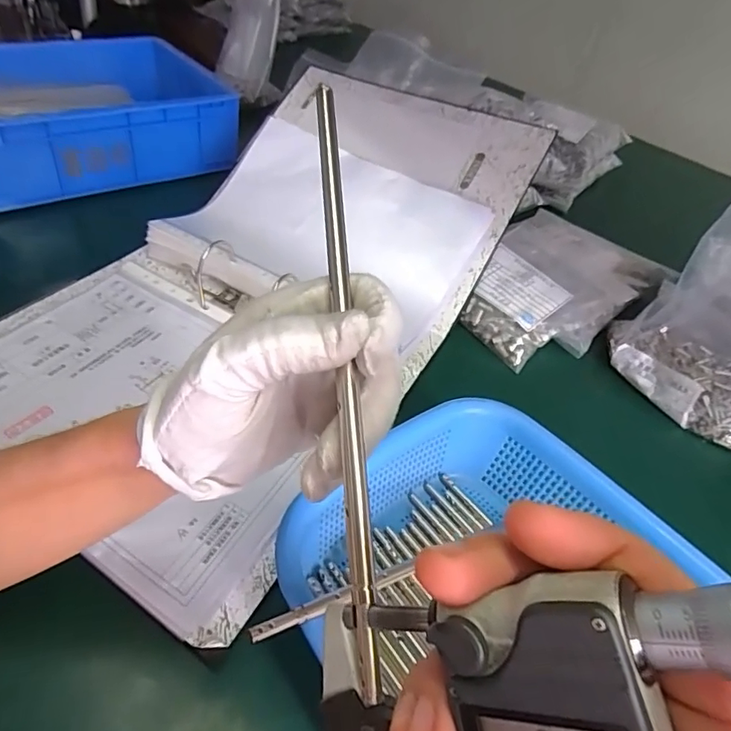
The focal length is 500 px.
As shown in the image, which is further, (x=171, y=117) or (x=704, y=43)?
(x=704, y=43)

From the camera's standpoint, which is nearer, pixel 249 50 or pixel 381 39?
pixel 381 39

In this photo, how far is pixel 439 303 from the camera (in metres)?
0.530

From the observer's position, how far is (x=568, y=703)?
110 millimetres

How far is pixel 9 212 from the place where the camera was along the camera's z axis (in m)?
0.526

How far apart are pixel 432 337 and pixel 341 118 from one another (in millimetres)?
325

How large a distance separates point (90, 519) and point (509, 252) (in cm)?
47.5

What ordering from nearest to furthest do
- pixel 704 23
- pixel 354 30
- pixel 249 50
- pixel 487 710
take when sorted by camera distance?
pixel 487 710, pixel 249 50, pixel 354 30, pixel 704 23

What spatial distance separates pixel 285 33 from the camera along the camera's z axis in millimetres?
1050

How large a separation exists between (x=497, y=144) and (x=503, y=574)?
556 millimetres

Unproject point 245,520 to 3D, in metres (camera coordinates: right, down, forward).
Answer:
(-0.084, 0.106, 0.349)

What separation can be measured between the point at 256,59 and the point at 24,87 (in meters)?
0.361

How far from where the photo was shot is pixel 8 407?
371mm

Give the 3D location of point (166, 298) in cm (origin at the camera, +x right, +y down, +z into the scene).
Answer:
(-20.2, -6.8, 48.6)

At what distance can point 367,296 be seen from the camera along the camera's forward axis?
186 millimetres

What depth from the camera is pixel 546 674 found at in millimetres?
111

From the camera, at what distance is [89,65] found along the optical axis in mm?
668

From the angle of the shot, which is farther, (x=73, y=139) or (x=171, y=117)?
(x=171, y=117)

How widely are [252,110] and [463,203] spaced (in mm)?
481

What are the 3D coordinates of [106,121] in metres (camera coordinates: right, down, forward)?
(-0.301, -0.284, 0.538)

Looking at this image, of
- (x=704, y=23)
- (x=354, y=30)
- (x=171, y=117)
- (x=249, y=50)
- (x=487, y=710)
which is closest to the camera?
(x=487, y=710)

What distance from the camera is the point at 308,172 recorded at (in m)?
0.587

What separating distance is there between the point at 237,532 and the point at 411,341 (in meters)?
0.247
